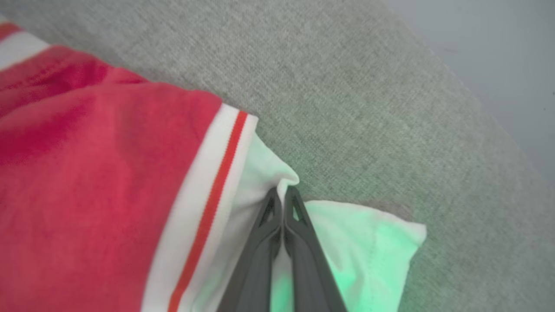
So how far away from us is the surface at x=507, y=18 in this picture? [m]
around 0.161 m
